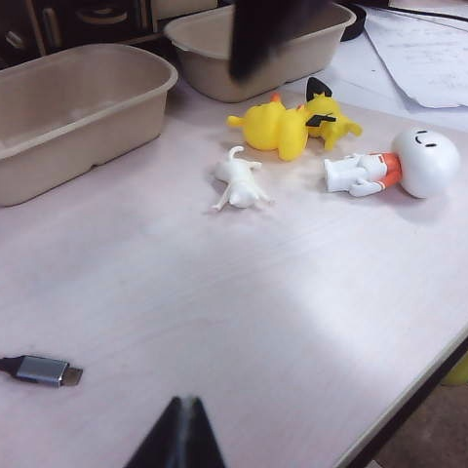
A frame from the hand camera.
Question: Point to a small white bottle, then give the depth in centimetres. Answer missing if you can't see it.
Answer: missing

